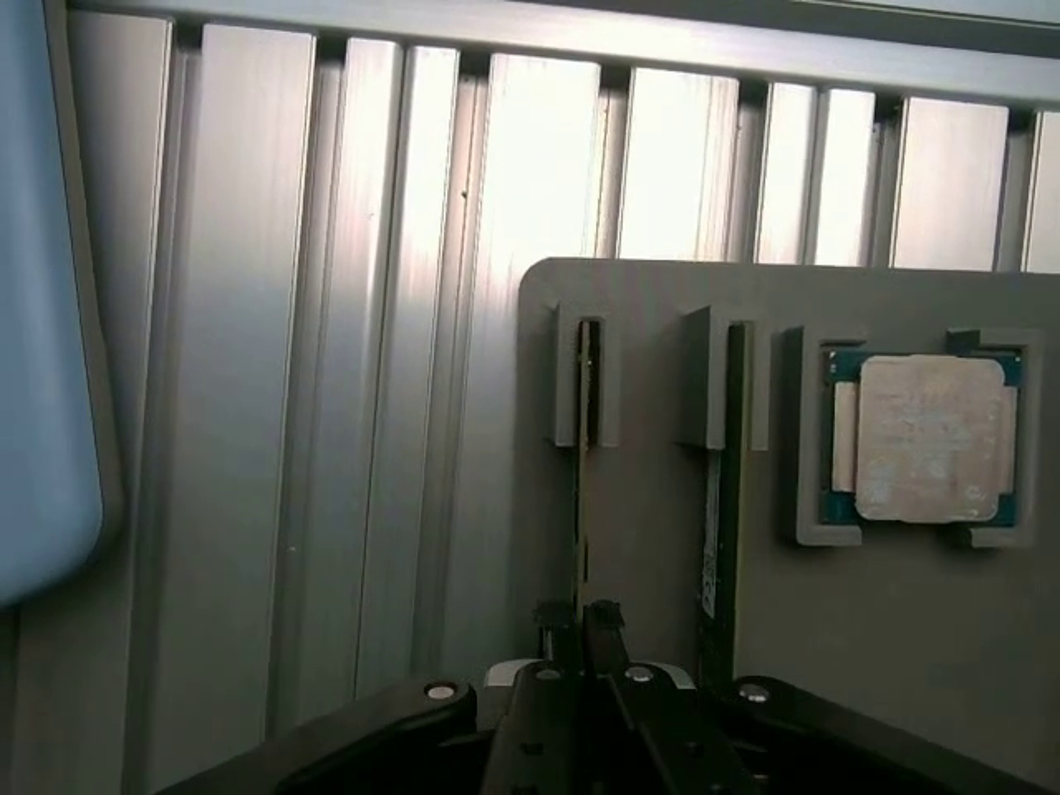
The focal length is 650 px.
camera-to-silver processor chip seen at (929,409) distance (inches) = 7
